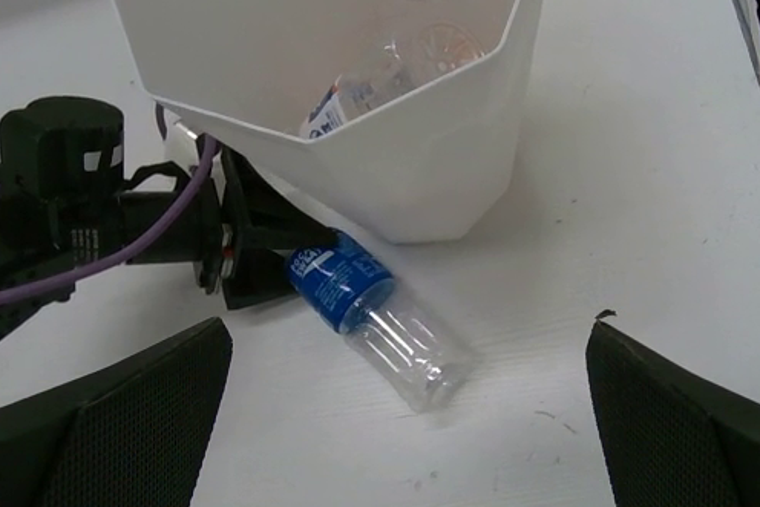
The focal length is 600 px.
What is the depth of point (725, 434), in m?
0.081
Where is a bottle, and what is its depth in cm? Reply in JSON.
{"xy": [343, 281], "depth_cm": 47.6}
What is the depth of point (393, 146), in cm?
28.3
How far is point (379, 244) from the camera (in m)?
0.539
